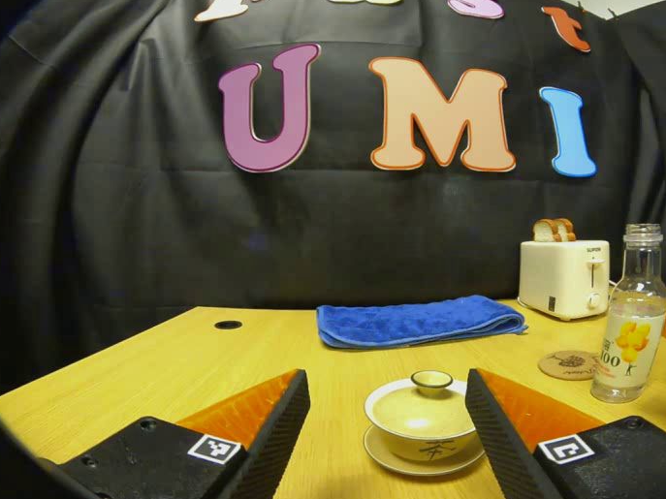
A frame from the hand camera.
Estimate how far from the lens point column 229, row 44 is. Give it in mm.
About 606 mm

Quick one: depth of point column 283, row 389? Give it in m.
About 0.127 m

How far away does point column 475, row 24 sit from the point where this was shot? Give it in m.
About 0.549 m

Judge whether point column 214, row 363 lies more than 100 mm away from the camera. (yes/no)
Yes

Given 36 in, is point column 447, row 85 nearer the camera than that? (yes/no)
Yes

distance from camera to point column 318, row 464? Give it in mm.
About 171 mm

